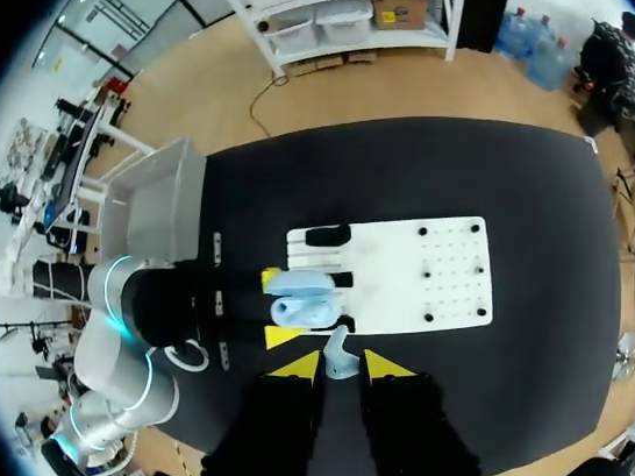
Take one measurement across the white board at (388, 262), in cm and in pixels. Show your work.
Physical size ≈ 15.6 cm
Edges: (386, 223), (393, 333)
Apparent size = √((393 - 386)² + (333 - 223)²) = 110 px
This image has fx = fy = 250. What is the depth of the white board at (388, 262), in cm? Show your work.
Distance from the camera = focal length × physical size / apparent size = 250 × 15.6 / 110 = 35.5 cm
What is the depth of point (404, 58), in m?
1.145
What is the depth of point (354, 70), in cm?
119.2
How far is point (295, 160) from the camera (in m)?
0.380
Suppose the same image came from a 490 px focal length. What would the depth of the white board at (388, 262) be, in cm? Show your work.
Distance from the camera = focal length × physical size / apparent size = 490 × 15.6 / 110 = 69.5 cm
